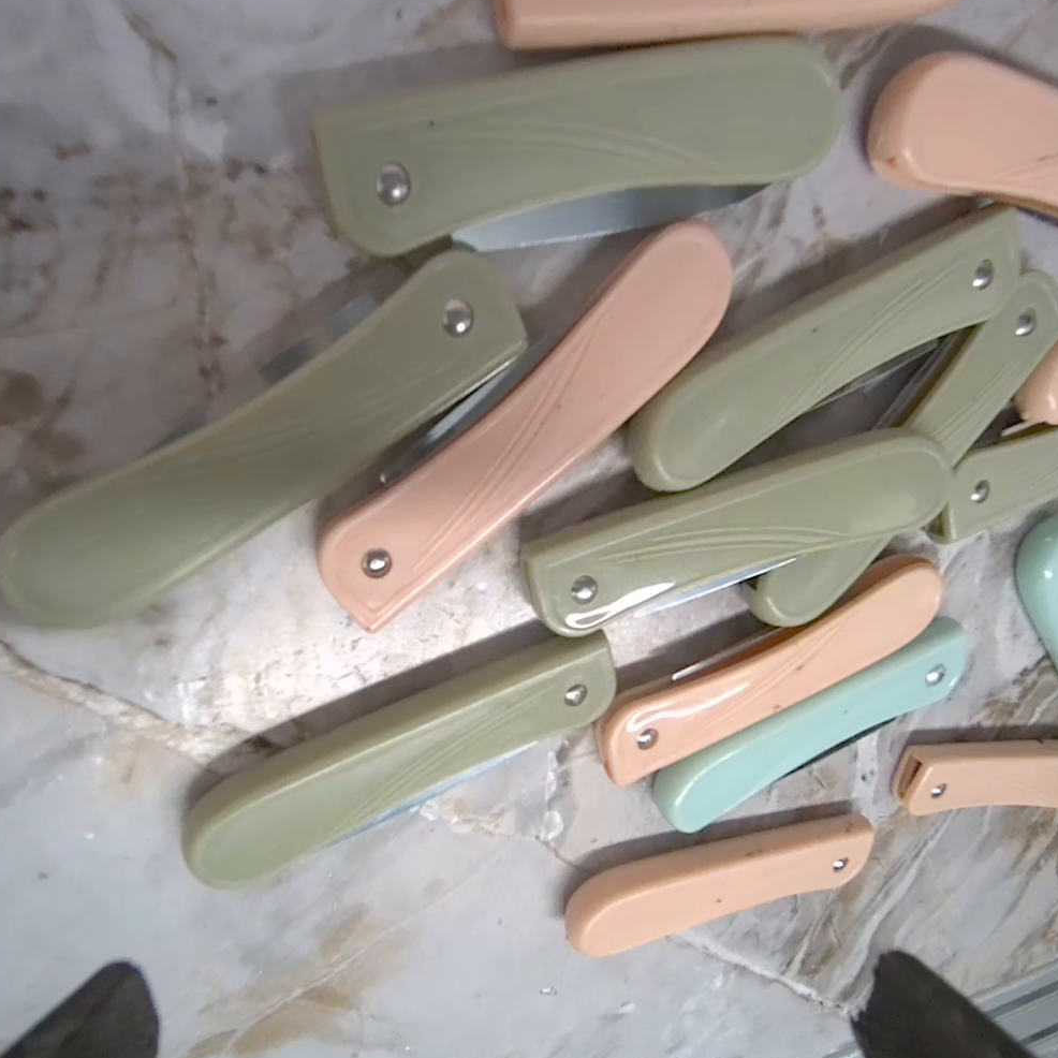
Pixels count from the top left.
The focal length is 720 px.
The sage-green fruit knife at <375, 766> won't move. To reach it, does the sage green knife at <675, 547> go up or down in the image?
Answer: Down
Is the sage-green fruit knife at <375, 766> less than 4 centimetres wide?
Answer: Yes
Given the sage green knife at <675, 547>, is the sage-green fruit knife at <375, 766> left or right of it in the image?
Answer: Left
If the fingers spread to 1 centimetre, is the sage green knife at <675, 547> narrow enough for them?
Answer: No
